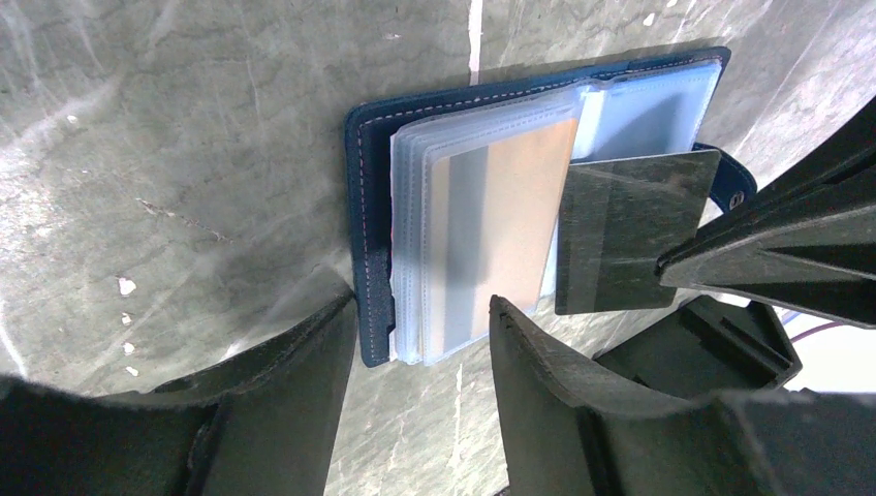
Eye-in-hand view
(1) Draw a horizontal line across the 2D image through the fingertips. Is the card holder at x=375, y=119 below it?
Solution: no
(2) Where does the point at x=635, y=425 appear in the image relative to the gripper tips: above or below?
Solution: below
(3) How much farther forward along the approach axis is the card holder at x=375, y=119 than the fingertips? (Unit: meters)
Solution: approx. 0.016 m
